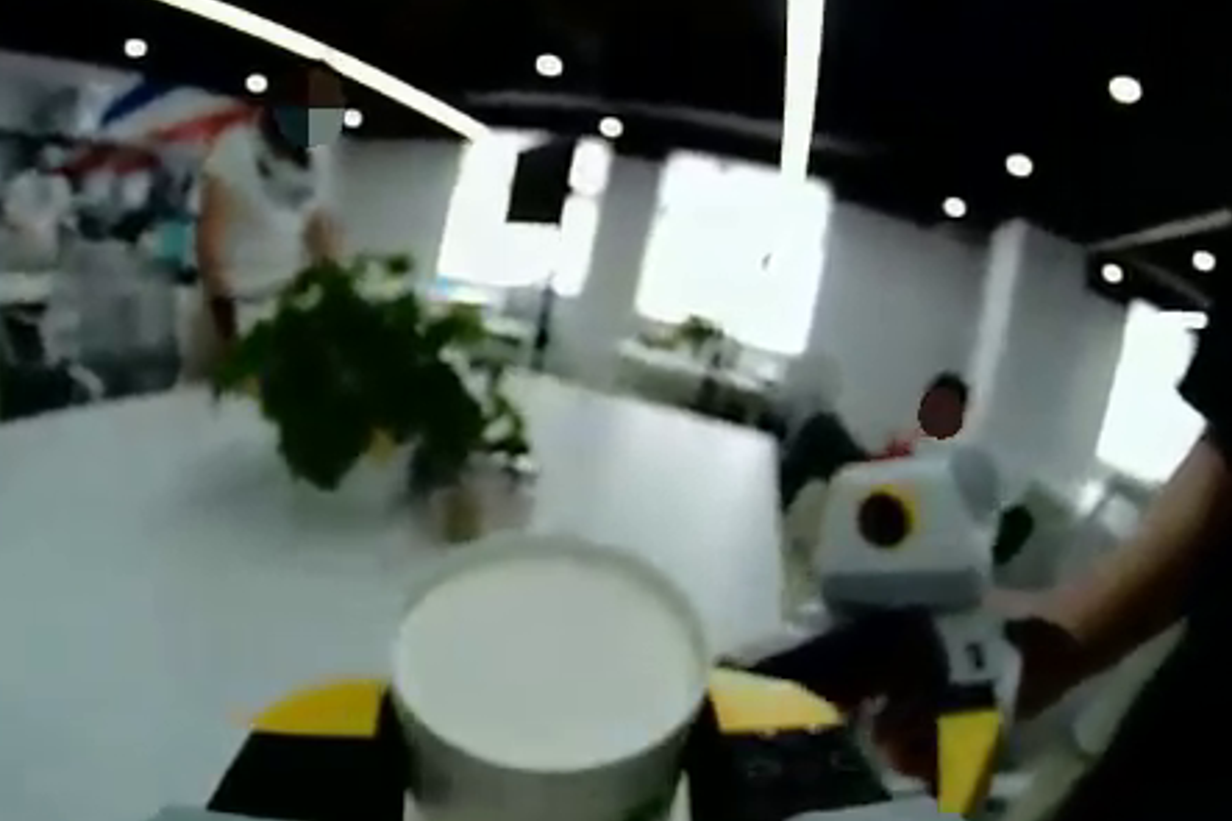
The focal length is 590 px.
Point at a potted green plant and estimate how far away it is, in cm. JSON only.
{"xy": [354, 368], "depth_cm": 63.0}
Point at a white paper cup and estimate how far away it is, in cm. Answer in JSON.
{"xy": [546, 649], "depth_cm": 9.0}
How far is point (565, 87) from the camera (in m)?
4.312
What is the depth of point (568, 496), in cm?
97.8
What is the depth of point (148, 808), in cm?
26.3
